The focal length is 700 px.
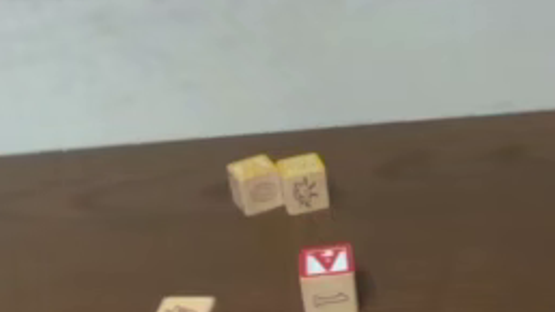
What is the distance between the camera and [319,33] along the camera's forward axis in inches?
22.92

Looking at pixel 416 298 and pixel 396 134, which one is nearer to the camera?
pixel 416 298

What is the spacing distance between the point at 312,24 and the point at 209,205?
17.3 centimetres

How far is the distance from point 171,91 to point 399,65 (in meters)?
0.20

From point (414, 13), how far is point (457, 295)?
264mm

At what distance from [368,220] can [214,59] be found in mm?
214

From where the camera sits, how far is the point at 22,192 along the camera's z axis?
0.59 meters

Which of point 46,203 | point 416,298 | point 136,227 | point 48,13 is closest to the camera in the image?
point 416,298

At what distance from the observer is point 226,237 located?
47.8 cm

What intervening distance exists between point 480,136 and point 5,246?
1.225 feet

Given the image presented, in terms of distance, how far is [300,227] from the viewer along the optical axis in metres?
0.48

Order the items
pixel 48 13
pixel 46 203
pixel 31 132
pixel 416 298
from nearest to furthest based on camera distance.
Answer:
pixel 416 298 → pixel 46 203 → pixel 48 13 → pixel 31 132

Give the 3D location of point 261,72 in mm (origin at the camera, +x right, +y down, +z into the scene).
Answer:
(-12, -69, 602)

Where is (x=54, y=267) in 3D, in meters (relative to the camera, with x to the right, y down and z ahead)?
(-0.149, 0.076, 0.476)

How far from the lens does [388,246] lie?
44.0 cm

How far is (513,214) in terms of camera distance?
45.2 centimetres

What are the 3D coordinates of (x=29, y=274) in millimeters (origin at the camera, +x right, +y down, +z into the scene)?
(-166, 80, 476)

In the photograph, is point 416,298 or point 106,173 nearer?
point 416,298

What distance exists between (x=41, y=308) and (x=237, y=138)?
0.810 ft

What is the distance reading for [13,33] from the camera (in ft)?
2.02

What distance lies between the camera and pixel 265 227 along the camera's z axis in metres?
0.48

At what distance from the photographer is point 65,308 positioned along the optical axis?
432 mm

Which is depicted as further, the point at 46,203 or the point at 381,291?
the point at 46,203
